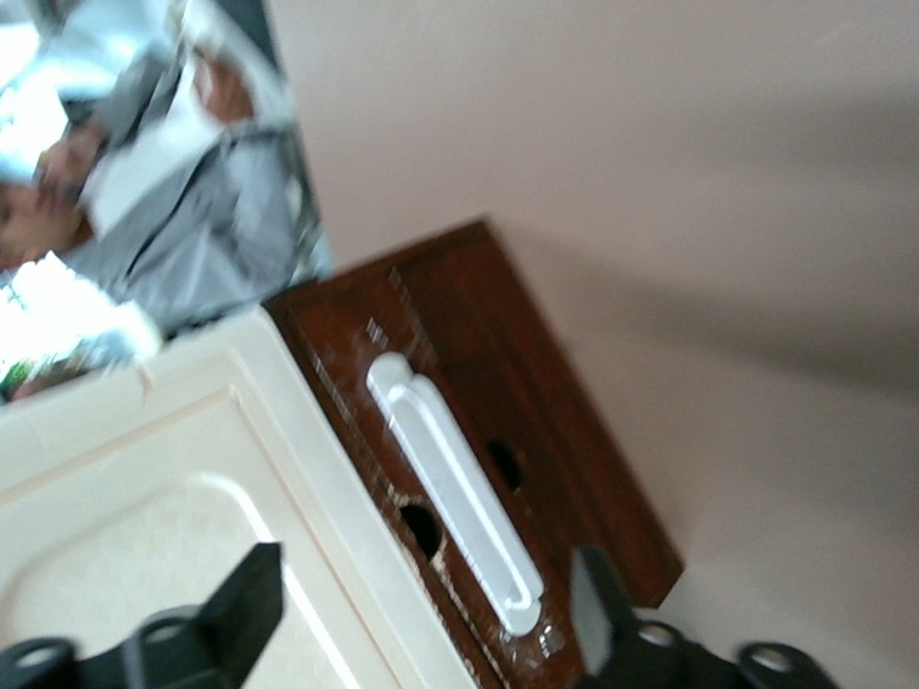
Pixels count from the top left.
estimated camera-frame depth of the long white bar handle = 14.4 inches.
